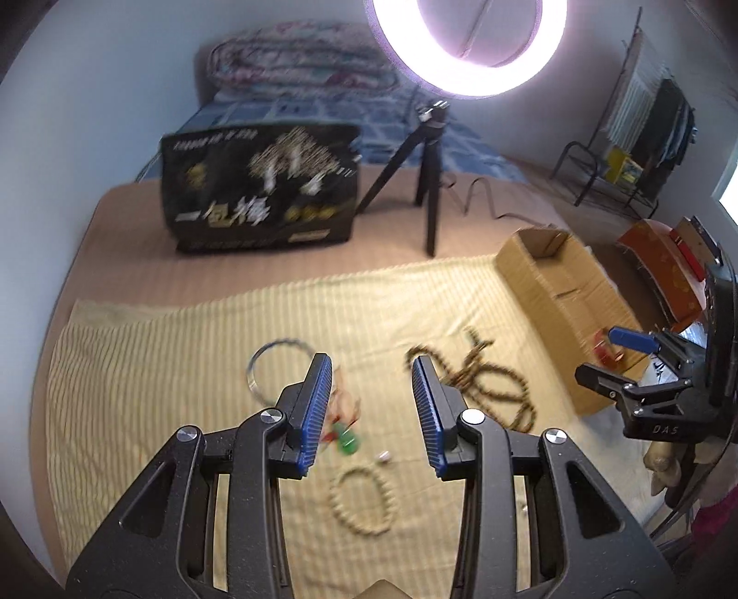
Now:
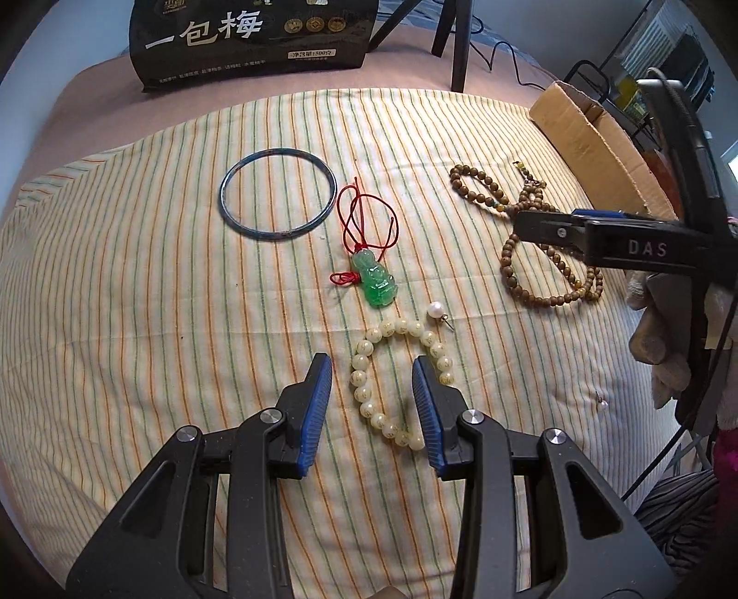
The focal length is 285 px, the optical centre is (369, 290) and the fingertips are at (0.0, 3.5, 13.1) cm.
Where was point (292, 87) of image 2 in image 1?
[295, 270]
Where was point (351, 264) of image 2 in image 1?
[331, 428]
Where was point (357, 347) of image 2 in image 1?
[332, 477]
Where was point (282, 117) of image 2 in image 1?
[287, 308]
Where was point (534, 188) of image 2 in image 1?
[479, 350]
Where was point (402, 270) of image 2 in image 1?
[363, 431]
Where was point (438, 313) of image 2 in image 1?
[384, 458]
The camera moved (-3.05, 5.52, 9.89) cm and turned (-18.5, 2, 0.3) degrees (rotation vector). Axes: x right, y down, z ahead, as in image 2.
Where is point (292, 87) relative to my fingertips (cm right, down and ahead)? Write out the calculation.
Match in image 1: (295, 270)
Lens distortion: too large to triangulate
Depth by eye ≈ 19.7 cm
Right of the camera ≈ -6.8 cm
Down from the camera ≈ -17.9 cm
Offset = (right, down, depth) − fingertips = (-6.8, -17.9, 19.7) − (0.0, 3.5, 13.1) = (-6.8, -21.4, 6.6) cm
Between the fingers? no
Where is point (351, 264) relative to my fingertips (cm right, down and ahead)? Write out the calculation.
Match in image 1: (331, 428)
Lens distortion: too large to triangulate
Depth by eye ≈ 14.6 cm
Right of the camera = (x − centre x) × depth / focal length = (351 − 369) × 14.6 / 285 = -0.9 cm
Down from the camera = (y − centre y) × depth / focal length = (264 − 290) × 14.6 / 285 = -1.3 cm
Offset = (right, down, depth) − fingertips = (-0.9, -1.3, 14.6) − (0.0, 3.5, 13.1) = (-0.9, -4.8, 1.5) cm
Between the fingers? no
